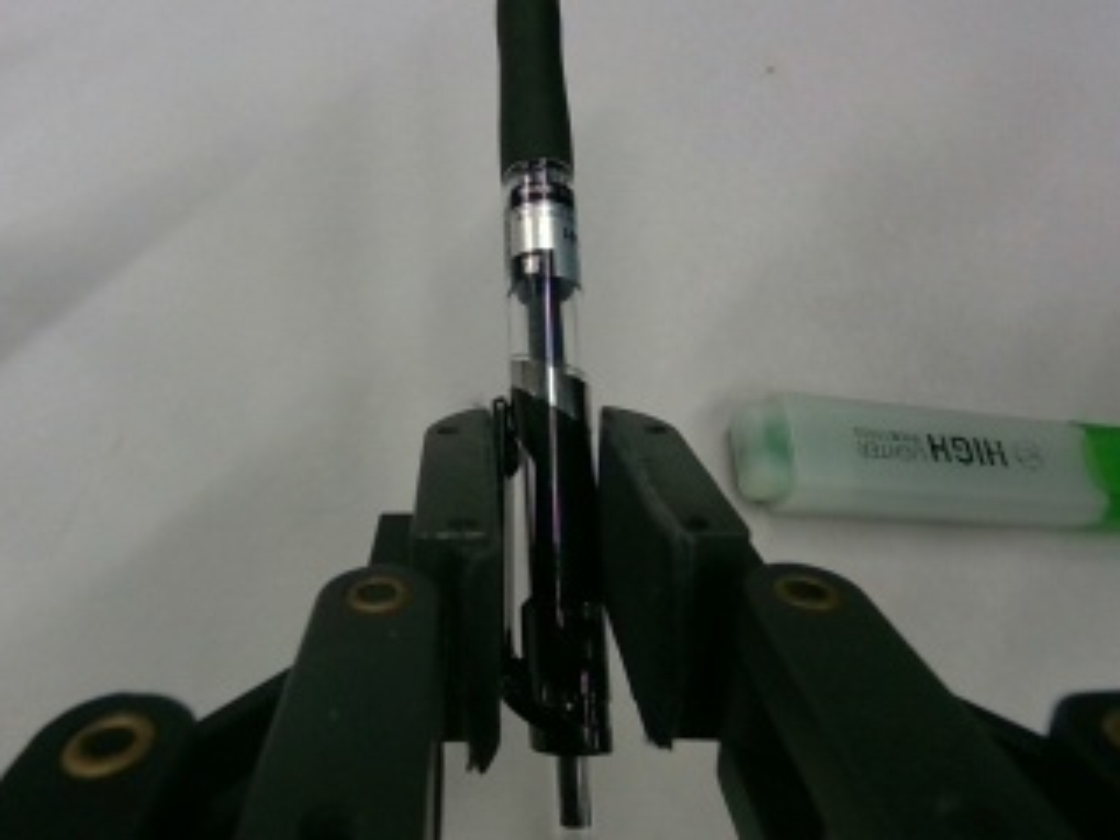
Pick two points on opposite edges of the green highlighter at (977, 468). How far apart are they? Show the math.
Physical span: about 2.3 cm
Opposite edges: (975, 519), (981, 414)
Span in the image = sqrt((981 - 975)^2 + (519 - 414)^2) = 105 px
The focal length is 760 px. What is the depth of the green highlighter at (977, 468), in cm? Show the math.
Distance from the camera = focal length * physical span / span in the image = 760 * 2.3 / 105 = 16.6 cm
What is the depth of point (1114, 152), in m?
0.240
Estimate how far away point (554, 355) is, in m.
0.094
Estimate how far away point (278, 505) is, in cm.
14.6
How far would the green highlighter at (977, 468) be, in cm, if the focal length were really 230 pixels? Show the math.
Distance from the camera = focal length * physical span / span in the image = 230 * 2.3 / 105 = 5.0 cm
